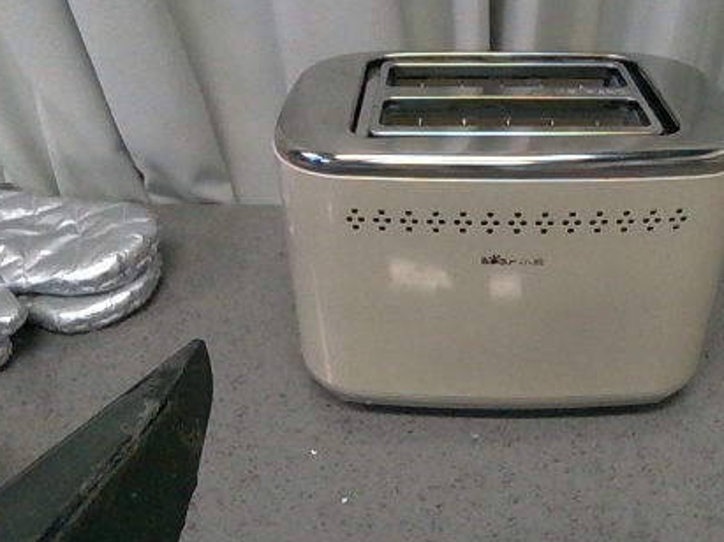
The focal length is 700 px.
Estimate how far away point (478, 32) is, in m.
0.570
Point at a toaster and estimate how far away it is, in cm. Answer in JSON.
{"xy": [513, 245], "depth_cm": 35.7}
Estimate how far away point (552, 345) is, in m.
0.392
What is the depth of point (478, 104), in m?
0.400
